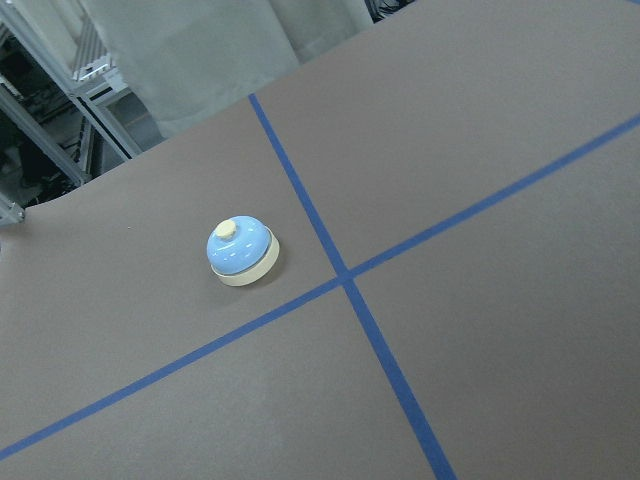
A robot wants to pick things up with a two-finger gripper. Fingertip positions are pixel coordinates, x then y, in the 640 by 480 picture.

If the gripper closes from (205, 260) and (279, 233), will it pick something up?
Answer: Yes

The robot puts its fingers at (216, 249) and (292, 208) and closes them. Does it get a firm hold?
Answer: No

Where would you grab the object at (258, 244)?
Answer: [[204, 274], [282, 230]]

